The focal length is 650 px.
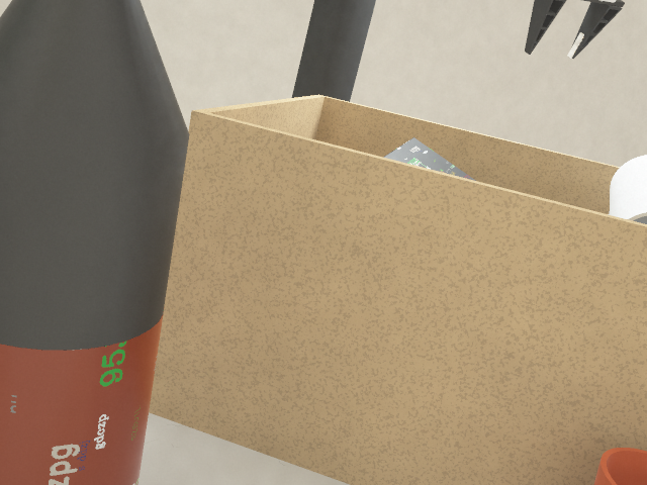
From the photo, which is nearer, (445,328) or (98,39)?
(98,39)

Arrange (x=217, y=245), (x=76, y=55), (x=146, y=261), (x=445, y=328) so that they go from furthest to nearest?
(x=217, y=245), (x=445, y=328), (x=146, y=261), (x=76, y=55)

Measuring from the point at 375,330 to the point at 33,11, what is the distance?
10.54 inches

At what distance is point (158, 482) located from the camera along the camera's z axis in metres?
0.408

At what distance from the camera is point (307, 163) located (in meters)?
0.396

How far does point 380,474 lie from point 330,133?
36.9cm

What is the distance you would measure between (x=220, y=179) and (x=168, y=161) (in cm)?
17.3

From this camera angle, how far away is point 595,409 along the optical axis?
0.388m

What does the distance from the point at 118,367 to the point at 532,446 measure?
0.267 meters

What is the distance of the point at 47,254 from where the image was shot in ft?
0.736

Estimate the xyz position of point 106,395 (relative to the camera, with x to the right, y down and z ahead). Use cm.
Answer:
(-8.5, 6.0, 25.6)

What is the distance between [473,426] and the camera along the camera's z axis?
410 mm

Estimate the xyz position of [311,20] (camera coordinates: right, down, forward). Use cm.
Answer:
(-1.3, -25.3, 74.5)

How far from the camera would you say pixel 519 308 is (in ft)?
1.262

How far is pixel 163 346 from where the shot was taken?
17.95 inches

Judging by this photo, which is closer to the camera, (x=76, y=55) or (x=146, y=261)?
(x=76, y=55)

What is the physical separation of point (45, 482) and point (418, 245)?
23.2 cm

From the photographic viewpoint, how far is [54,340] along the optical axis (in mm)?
236

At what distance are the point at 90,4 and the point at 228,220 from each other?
0.688 feet

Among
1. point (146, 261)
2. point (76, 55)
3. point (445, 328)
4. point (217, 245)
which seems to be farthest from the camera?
point (217, 245)

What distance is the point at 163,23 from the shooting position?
8.788ft

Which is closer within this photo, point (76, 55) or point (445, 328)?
point (76, 55)

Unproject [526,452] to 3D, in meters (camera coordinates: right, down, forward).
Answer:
(0.125, 0.130, 0.406)
